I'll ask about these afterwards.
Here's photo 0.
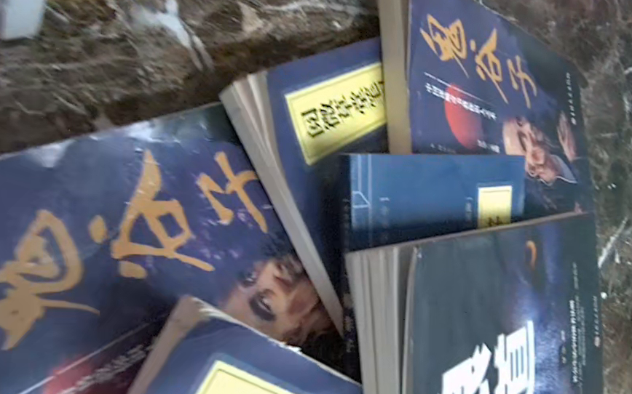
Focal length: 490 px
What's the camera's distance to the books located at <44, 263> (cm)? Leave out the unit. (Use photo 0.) 17.6
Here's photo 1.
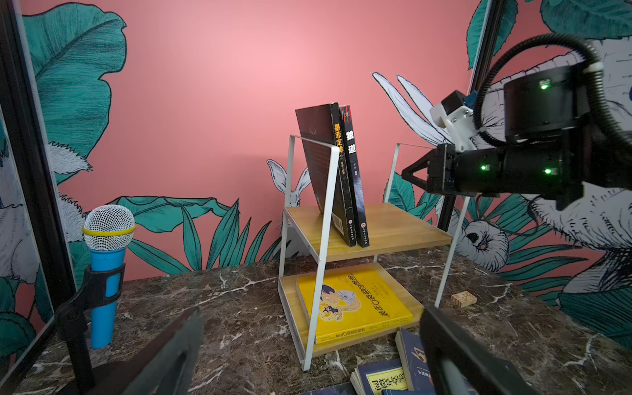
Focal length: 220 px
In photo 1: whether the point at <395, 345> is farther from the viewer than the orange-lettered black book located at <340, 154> yes
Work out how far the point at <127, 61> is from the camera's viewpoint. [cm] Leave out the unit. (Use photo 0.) 22.7
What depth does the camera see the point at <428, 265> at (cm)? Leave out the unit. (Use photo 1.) 73.2
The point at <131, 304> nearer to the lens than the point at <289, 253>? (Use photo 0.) yes
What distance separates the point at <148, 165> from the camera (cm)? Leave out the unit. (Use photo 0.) 20.0
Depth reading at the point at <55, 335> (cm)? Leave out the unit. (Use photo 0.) 17.6
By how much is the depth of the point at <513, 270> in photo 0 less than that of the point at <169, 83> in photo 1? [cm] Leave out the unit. 25.2
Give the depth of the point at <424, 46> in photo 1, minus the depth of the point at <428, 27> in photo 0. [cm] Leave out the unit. 44.0
